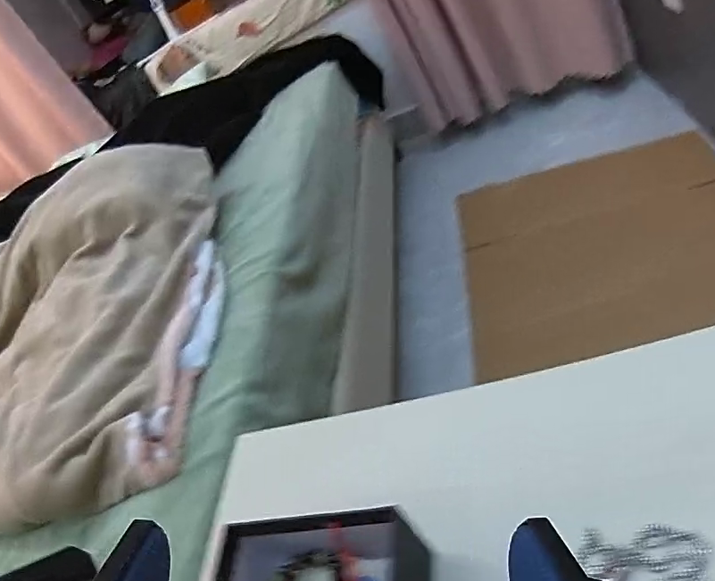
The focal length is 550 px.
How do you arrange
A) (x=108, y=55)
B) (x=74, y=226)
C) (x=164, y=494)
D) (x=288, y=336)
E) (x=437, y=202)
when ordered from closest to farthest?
(x=164, y=494) < (x=288, y=336) < (x=74, y=226) < (x=437, y=202) < (x=108, y=55)

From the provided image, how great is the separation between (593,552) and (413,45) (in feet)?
4.885

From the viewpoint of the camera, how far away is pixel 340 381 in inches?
26.93

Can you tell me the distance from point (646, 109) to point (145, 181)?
1320 millimetres

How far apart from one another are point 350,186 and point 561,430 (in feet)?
2.483

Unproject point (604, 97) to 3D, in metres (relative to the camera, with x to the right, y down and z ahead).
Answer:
(0.739, -0.607, 1.479)

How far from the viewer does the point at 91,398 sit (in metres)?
0.480

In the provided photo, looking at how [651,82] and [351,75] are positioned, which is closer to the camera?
[351,75]

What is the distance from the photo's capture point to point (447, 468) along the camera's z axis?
316mm

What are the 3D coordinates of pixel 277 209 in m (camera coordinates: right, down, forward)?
(-0.108, -0.113, 0.746)

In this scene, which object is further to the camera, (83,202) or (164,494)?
(83,202)

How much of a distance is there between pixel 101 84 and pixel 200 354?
74.26 inches

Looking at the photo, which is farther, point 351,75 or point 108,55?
point 108,55

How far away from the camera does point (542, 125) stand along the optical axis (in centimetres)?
150.5

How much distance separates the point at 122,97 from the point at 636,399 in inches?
74.77

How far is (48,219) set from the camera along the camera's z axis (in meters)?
0.685

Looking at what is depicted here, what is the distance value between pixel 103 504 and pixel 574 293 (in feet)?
2.845

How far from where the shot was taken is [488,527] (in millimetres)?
274

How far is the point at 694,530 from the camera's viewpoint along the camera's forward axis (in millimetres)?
217

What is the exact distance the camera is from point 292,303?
0.634m

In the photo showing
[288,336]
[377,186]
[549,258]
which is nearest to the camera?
[288,336]

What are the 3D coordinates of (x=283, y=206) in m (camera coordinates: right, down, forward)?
(-0.100, -0.117, 0.749)

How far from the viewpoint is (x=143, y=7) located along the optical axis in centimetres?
223.8
